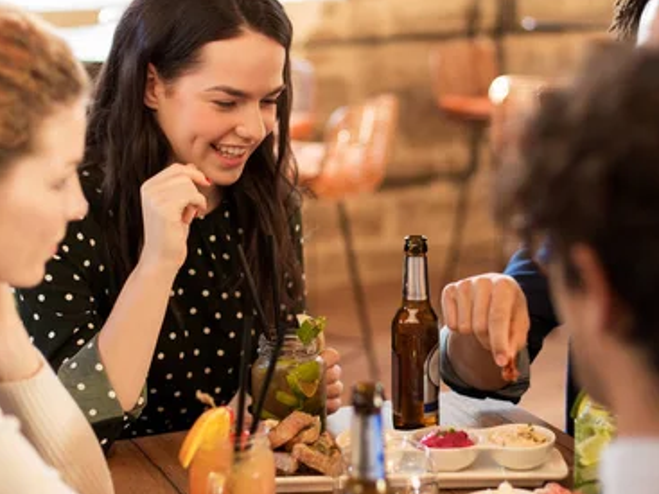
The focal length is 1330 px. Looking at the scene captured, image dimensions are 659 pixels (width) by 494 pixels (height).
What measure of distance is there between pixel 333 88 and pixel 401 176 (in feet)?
1.51

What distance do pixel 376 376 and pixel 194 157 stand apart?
2.06 m

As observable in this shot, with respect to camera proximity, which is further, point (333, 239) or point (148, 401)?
point (333, 239)

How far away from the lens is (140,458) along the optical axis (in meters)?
1.75

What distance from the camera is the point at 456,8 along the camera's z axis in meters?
5.15

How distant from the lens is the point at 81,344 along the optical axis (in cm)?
190

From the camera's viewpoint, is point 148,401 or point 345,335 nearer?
point 148,401

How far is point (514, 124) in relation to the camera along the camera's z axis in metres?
0.94

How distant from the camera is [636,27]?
7.07 ft

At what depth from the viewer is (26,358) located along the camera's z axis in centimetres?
155

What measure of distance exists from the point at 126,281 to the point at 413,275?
1.63 ft

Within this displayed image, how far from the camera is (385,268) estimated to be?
5.27 meters

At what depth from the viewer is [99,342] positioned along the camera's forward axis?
6.08ft

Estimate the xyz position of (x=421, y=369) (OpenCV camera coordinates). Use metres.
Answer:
(0.12, 0.17, 1.80)

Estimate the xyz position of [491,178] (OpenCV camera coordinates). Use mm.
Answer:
(118, -50, 966)

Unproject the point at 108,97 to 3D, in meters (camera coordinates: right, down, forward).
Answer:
(-0.37, -0.25, 2.23)

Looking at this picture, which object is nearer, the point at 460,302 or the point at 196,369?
the point at 460,302

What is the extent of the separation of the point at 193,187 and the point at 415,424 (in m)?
0.47

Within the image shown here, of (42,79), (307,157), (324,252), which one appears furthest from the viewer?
(324,252)

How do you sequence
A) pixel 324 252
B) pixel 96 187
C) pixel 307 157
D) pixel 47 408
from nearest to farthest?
pixel 47 408, pixel 96 187, pixel 307 157, pixel 324 252

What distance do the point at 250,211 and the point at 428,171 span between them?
3.04 m

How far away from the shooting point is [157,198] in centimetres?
190

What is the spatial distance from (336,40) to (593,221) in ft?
13.9
